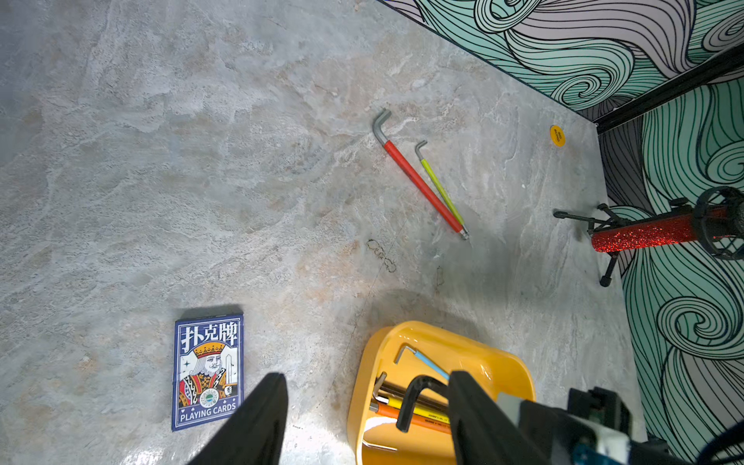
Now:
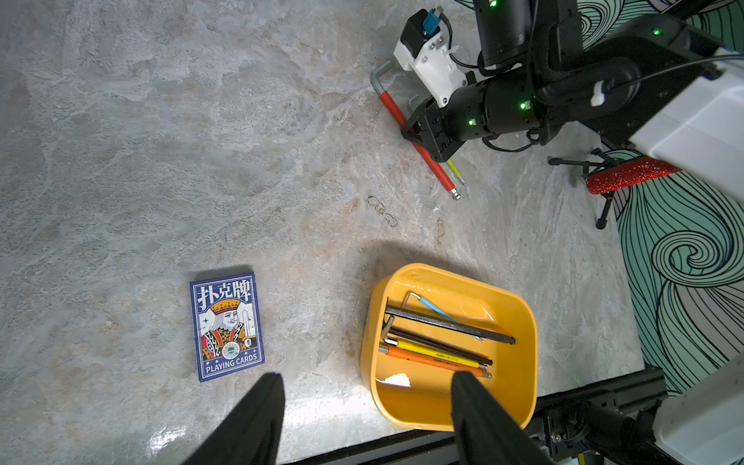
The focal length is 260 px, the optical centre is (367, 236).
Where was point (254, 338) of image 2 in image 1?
[234, 386]
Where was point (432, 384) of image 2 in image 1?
[422, 448]
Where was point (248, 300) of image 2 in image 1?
[233, 344]
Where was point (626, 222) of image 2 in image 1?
[631, 281]
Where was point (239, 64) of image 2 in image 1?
[253, 102]
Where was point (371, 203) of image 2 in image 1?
[371, 246]
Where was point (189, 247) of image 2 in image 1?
[180, 282]
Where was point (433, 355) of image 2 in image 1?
[425, 416]
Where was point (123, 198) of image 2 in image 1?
[120, 228]
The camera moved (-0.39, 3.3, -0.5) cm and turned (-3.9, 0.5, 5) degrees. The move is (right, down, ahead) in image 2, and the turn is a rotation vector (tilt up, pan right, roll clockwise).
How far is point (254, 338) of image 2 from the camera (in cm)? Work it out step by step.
Match in image 1: (234, 386)
Lens distortion: small, but non-square pixels can throw off triangulation
Depth by eye ~ 26.9 cm
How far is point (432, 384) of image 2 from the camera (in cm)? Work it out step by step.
Match in image 1: (422, 448)
Lens distortion: small, but non-square pixels can throw off triangulation
Depth by eye ~ 35.6 cm
